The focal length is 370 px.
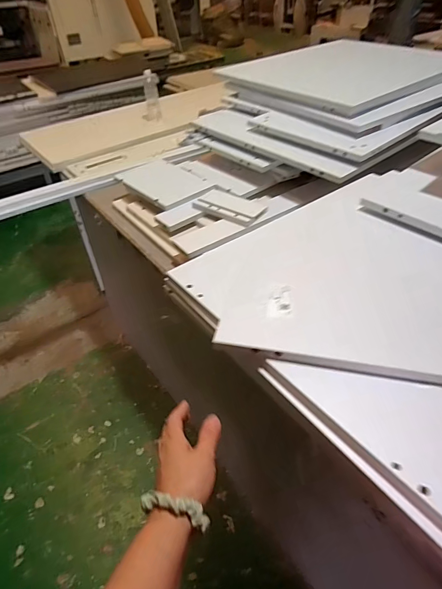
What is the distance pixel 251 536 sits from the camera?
1158mm

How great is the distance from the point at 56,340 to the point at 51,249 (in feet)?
2.936

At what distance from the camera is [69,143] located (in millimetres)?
1533

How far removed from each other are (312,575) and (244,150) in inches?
49.72

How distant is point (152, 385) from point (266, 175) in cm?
96.7

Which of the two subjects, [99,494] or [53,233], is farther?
[53,233]

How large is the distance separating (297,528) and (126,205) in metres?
1.084

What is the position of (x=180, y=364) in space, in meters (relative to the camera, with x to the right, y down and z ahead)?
(-0.140, 0.242, 1.275)

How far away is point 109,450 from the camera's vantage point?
4.602ft

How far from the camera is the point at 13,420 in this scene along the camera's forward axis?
4.877 feet

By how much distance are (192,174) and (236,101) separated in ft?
1.151

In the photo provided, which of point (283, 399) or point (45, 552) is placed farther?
point (45, 552)

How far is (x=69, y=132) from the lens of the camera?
163.8 cm

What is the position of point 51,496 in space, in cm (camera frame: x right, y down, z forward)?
(-60.0, 71.3, 130.0)

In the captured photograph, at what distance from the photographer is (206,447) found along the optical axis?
406 mm

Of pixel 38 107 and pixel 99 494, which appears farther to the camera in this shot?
pixel 38 107

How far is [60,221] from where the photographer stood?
2479 mm

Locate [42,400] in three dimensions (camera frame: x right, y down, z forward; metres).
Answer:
(-0.754, 0.447, 1.555)

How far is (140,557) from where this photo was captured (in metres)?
0.315

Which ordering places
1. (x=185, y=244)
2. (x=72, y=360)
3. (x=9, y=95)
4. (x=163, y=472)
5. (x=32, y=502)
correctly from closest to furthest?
(x=163, y=472) < (x=185, y=244) < (x=32, y=502) < (x=72, y=360) < (x=9, y=95)

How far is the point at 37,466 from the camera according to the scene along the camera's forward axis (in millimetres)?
1359

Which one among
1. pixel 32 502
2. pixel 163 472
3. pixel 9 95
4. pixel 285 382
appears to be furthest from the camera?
pixel 9 95

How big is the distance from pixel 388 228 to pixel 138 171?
80.4cm
